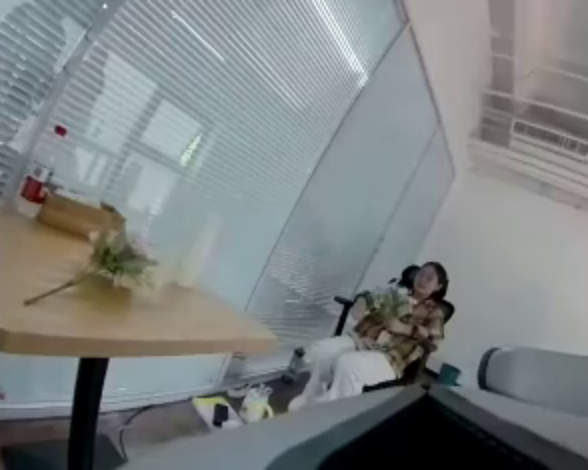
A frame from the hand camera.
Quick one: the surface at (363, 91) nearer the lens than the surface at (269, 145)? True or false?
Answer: false
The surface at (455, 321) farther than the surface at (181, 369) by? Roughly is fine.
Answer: 4 ft
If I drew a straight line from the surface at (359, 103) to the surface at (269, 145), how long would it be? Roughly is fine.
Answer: 2 ft
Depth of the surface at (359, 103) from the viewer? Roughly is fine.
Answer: 5 ft
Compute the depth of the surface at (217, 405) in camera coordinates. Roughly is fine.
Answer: 5 ft
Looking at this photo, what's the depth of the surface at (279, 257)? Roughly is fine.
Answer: 5 ft
